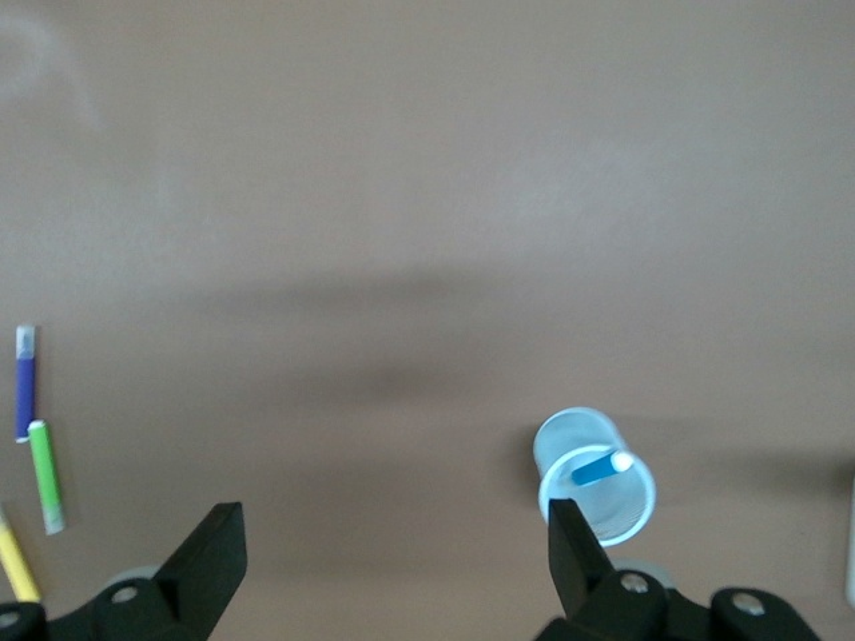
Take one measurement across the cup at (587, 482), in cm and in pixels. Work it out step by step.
True span ≈ 12.4 cm
Edge pixels: (543, 424), (629, 537)
Span in pixels = √((629 - 543)² + (537 - 424)²) = 142 px
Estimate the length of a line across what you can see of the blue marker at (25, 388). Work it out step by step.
True span ≈ 13.1 cm
Edge pixels: (25, 326), (25, 441)
Span in pixels = 441 - 326 = 115 px
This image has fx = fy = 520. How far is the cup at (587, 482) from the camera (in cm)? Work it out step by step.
Depth = focal length · true span / span in pixels = 520 · 12.4 / 142 = 45.4 cm
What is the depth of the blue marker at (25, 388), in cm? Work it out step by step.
Depth = focal length · true span / span in pixels = 520 · 13.1 / 115 = 59.2 cm
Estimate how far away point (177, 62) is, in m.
0.50
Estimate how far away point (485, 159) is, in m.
0.48
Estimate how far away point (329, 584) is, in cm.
56.8
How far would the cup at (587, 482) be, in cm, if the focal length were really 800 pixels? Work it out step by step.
Depth = focal length · true span / span in pixels = 800 · 12.4 / 142 = 69.9 cm
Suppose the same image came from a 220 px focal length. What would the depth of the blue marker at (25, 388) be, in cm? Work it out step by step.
Depth = focal length · true span / span in pixels = 220 · 13.1 / 115 = 25.1 cm
